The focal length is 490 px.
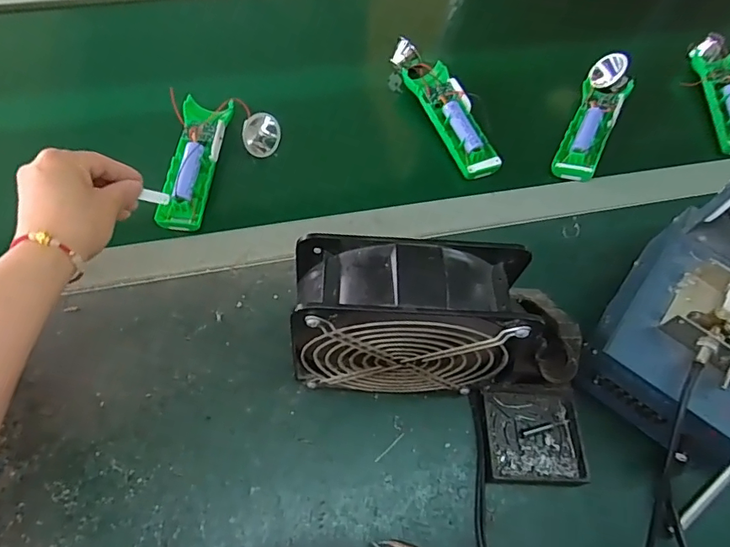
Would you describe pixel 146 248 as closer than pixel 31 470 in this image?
No

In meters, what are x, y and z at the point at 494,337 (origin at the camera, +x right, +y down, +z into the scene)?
(0.076, 0.038, 0.296)

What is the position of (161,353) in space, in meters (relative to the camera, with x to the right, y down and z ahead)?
(-0.167, 0.065, 0.395)

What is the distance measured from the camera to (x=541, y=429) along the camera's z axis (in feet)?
1.282

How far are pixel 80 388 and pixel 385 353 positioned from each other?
243 mm

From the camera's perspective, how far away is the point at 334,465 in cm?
37.2

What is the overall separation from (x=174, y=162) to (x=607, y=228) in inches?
16.24

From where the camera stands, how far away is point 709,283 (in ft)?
1.214

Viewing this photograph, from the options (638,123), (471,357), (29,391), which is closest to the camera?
(471,357)

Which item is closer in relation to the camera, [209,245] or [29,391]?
[29,391]

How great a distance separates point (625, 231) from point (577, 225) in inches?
1.57

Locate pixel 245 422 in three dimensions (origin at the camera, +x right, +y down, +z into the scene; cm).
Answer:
(-9.3, 11.6, 37.7)

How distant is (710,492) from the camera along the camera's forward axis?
1.145 feet

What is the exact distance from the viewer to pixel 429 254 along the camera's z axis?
0.291 m

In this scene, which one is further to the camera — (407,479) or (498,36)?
(498,36)

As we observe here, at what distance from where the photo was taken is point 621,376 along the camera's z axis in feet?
1.207

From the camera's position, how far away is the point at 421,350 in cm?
32.1

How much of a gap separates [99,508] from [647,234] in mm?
495

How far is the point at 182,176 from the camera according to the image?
449 millimetres

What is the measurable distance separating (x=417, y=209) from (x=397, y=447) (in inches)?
8.50

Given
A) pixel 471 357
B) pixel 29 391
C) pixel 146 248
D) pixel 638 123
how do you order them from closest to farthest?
pixel 471 357
pixel 29 391
pixel 146 248
pixel 638 123

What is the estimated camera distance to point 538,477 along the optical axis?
0.371 m

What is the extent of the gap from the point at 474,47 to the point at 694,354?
535mm
